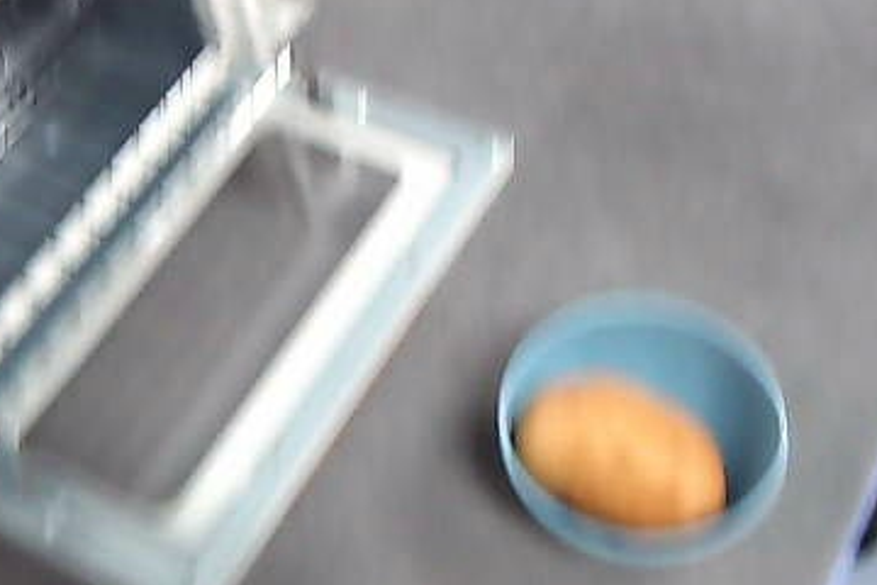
(1) Estimate how far from the lens the potato is. Use centimetres. Reply in plain English.
Solution: Depth: 46.2 cm.
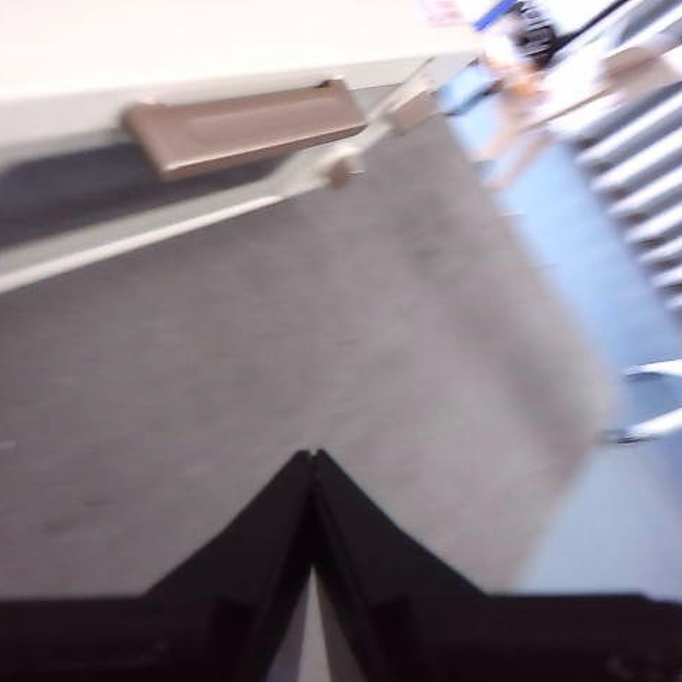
(2) Estimate how far from the lens the beige handle is. Use centimetres. Reply in plain English.
Solution: Depth: 24.7 cm.
